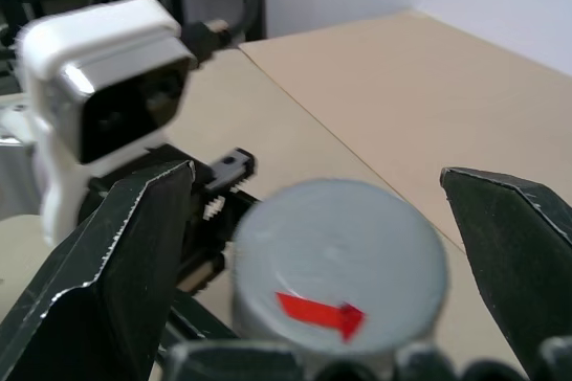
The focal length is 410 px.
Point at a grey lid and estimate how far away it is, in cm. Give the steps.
Location: (329, 242)
Endpoints: (234, 267), (445, 267)
Span in pixels = 445 - 234 = 211 px
Real span ≈ 4.7 cm
Distance from the camera = focal length × real span / span in pixels = 410 × 4.7 / 211 = 9.1 cm
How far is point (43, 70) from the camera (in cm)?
11.9
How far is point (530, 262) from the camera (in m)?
0.070
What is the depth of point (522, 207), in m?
0.072
